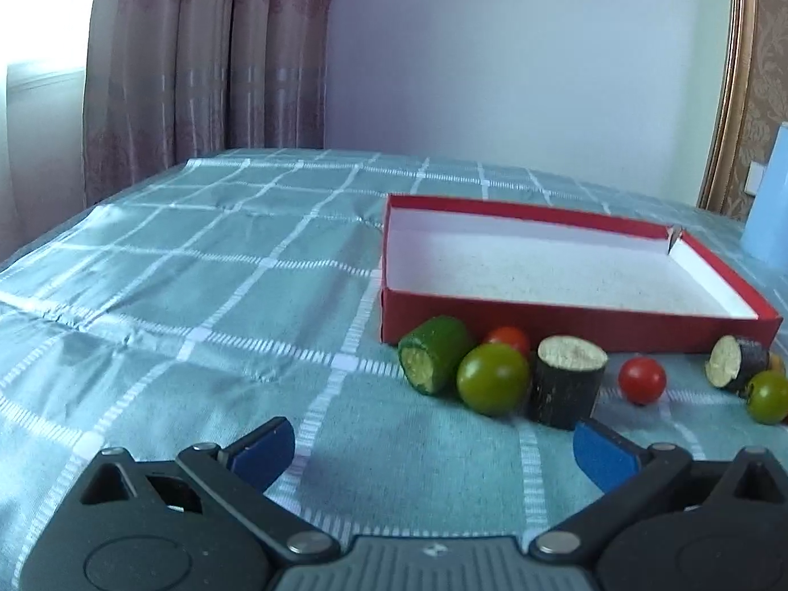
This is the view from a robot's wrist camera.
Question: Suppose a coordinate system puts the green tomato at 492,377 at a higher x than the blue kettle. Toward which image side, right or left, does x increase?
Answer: left

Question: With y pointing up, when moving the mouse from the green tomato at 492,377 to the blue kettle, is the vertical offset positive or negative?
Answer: positive

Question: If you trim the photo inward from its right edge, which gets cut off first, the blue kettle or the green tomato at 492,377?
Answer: the blue kettle

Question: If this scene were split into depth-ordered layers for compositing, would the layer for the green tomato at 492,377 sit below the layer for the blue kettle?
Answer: no

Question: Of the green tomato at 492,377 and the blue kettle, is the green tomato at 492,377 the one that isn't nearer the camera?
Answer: no

